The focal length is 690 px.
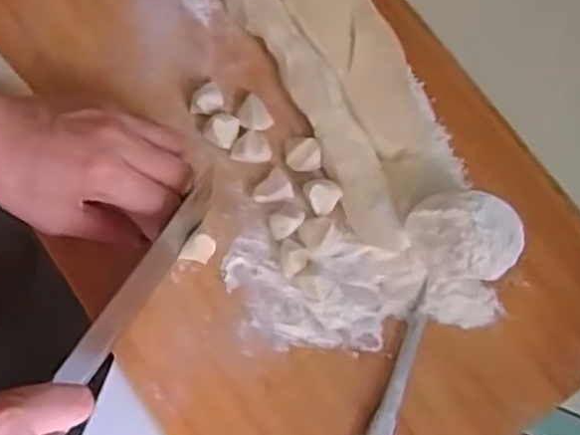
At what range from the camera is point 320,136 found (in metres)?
0.459

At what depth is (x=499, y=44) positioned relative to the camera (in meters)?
0.817

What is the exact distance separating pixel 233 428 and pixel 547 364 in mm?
202

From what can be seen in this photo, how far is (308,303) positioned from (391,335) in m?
0.057

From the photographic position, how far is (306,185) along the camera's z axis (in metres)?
0.458

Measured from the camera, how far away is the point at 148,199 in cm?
38.5

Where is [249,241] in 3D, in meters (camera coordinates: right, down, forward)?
(-0.029, 0.015, 0.460)

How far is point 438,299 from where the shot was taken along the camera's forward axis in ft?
1.534

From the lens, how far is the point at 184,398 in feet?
1.427

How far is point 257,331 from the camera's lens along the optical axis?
17.77 inches

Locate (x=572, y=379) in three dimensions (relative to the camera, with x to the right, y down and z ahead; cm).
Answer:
(17.2, 10.1, 47.6)

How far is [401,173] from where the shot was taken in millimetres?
483

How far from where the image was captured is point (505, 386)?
0.469 metres

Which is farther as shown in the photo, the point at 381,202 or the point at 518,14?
the point at 518,14

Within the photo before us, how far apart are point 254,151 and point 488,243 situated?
151 millimetres

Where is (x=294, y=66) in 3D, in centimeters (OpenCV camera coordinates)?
(0.1, -10.1, 46.0)

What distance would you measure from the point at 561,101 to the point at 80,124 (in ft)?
1.977

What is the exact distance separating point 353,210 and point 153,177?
0.142 meters

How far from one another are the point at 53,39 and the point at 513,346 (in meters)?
0.370
